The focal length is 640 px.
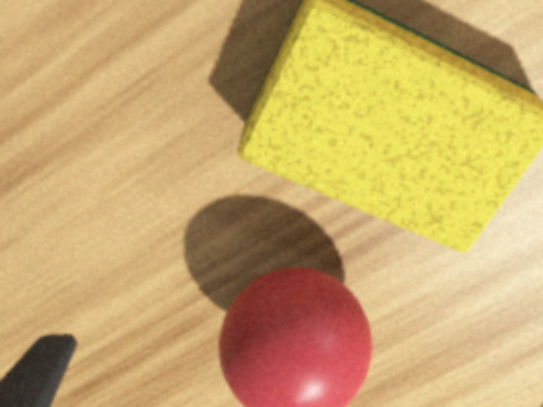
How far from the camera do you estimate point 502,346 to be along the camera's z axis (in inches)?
10.72

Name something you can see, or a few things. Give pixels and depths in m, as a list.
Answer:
- ball [294, 346]: 0.214 m
- sponge [392, 121]: 0.194 m

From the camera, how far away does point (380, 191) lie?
0.207 meters

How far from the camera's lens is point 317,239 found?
0.251m

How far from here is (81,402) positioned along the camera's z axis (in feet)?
1.001
